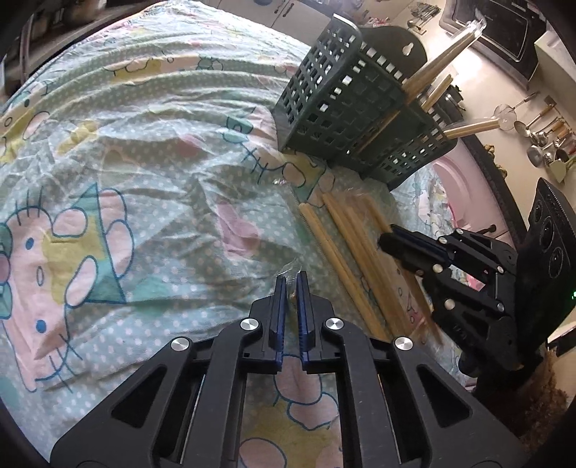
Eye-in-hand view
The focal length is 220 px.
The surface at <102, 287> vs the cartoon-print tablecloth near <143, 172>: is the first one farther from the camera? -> no
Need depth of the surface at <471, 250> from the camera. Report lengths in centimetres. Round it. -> about 13 cm
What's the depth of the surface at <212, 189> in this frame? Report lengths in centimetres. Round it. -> about 13 cm
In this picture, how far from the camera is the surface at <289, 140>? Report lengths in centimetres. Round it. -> about 18 cm
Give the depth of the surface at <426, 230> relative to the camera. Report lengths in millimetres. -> about 278 mm
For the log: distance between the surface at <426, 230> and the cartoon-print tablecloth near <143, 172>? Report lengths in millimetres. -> about 335 mm
